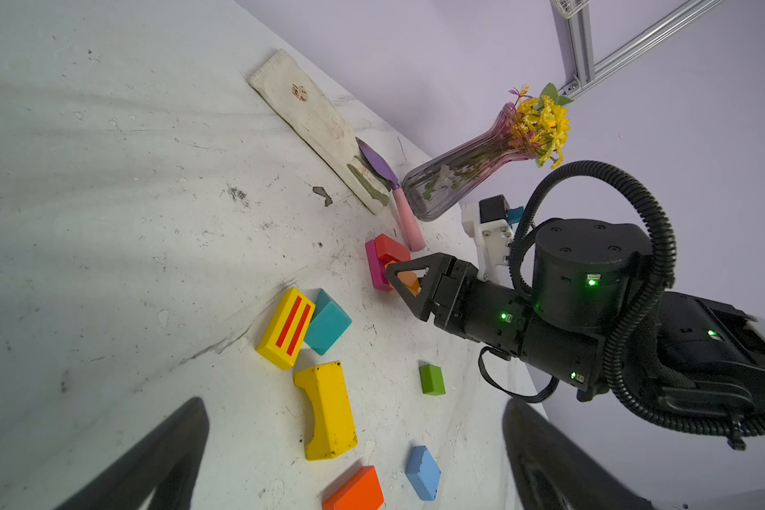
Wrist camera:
State the up/down offset of the red block near <358, 498> from the gripper's pointing line in the tool frame.
Answer: Measured in the wrist cam image, the red block near <358, 498>'s vertical distance from the end effector's aim line is 17.1 centimeters down.
Give me the depth of the thick pink handle near <416, 241>.
Answer: Seen from the camera, the thick pink handle near <416, 241> lies at a depth of 48.3 centimeters.
Which one are the fingertips closer to: the striped block near <279, 347> or the green block near <431, 372>?
Answer: Of the striped block near <279, 347> and the green block near <431, 372>, the one the claw is nearest to is the striped block.
Sideways move to line up with the pink block near <375, 265>, please.
Answer: The horizontal offset in the image from the tool tip to the pink block near <375, 265> is 2.7 centimeters to the right.
What's the camera's distance to the red block near <358, 498>?
Answer: The red block near <358, 498> appears at a camera distance of 22.4 centimeters.
Camera view: the thick pink handle near <416, 241> left or right of the gripper?
Answer: Aligning the TCP with the thick pink handle near <416, 241> requires a shift to the right.
how far forward must the claw go to be level with the pink block near <375, 265>
Answer: Along the tool axis, the pink block near <375, 265> sits beyond the tool tip by 26.8 centimeters.
